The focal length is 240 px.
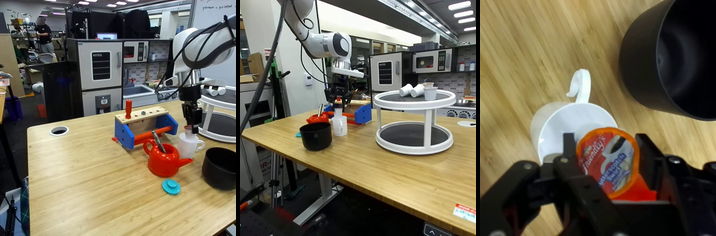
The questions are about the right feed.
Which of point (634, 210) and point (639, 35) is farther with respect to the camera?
point (639, 35)

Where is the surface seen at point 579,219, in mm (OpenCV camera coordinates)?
(-7, 36, 86)

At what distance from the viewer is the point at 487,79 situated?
0.790 feet

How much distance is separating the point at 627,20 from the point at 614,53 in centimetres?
4.2

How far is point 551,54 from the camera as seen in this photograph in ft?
0.867

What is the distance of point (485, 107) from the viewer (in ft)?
0.798

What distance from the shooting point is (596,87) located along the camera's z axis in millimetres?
290

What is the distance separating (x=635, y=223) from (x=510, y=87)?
0.208 m

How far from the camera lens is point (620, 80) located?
0.301m

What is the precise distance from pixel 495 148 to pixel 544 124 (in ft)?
0.327

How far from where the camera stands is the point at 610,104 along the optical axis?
0.982 feet

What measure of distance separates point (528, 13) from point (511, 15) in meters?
0.019

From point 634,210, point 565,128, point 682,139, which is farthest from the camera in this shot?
point 682,139

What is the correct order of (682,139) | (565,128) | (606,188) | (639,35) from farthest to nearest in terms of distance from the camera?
(682,139)
(639,35)
(565,128)
(606,188)

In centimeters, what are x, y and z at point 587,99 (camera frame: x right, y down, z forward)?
(-1.0, -1.6, 20.6)

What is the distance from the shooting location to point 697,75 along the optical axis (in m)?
0.323

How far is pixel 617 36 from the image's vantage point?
292mm

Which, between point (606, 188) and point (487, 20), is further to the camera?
point (487, 20)

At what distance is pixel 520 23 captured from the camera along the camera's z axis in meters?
0.247

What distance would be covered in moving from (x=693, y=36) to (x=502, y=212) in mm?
307

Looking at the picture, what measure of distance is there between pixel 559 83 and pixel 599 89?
1.94 inches

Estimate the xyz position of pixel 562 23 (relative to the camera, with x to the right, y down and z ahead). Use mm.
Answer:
(-40, -105, 264)
